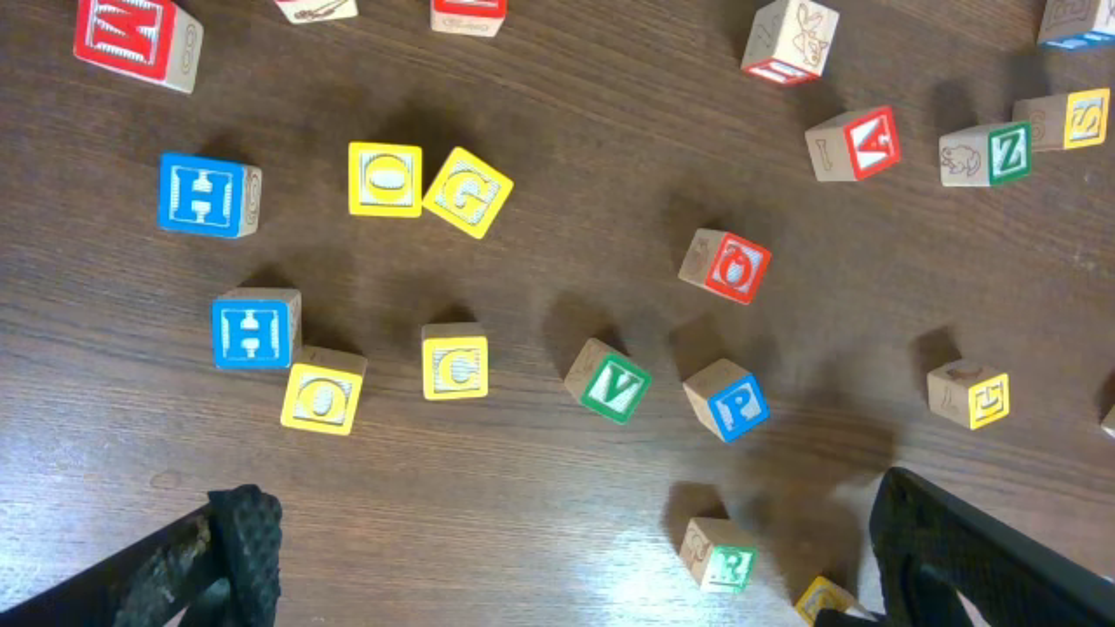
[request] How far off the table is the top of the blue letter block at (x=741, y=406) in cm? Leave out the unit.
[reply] 3.1
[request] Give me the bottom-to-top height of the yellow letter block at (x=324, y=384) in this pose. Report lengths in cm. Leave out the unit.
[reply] 3.0
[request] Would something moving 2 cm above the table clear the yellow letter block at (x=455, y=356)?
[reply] No
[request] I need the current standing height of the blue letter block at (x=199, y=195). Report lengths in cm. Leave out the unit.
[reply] 3.2
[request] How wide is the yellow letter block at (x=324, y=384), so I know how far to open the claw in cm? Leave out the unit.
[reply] 3.1
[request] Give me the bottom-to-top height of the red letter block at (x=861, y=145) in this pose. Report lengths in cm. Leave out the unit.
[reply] 3.2
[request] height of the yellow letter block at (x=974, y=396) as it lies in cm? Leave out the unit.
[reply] 3.1
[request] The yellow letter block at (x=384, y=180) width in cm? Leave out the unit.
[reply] 3.0
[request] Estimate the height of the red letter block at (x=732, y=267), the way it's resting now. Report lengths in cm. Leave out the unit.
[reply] 3.1
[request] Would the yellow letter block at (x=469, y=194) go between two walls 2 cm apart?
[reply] No
